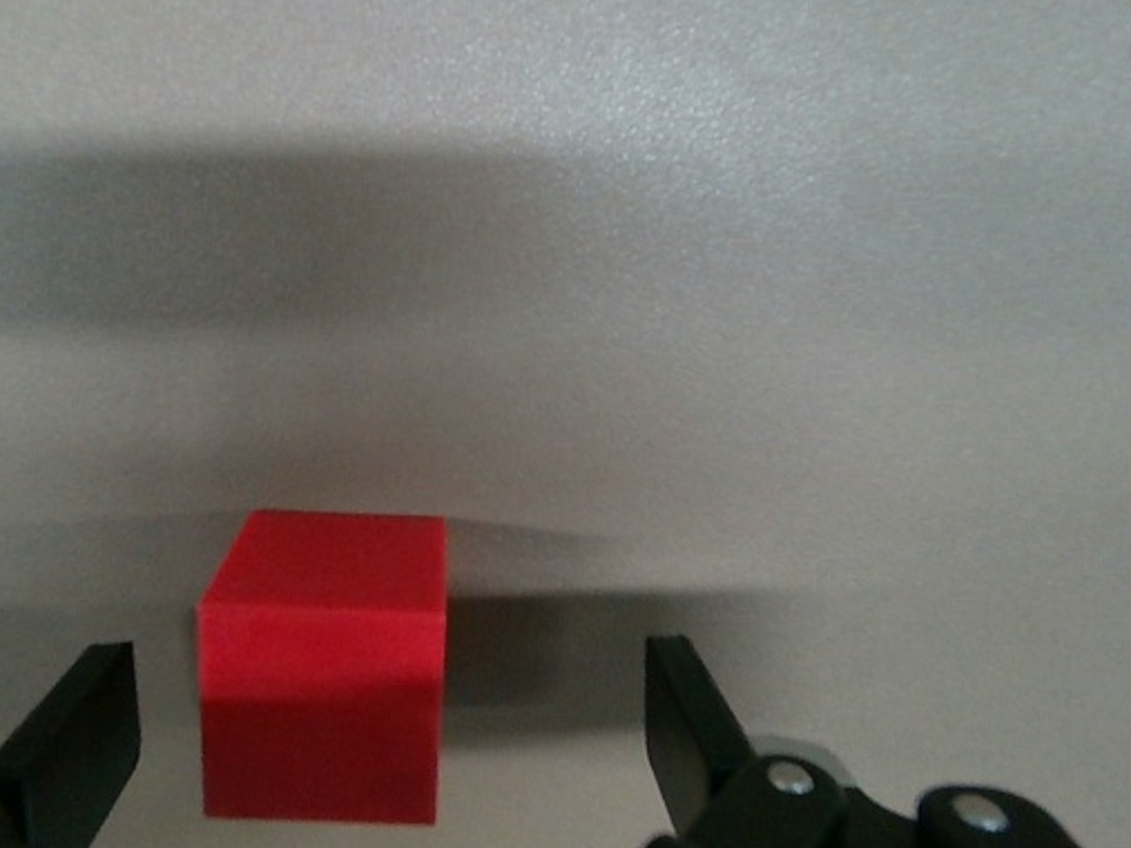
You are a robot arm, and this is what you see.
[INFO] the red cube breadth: 1.4 inches
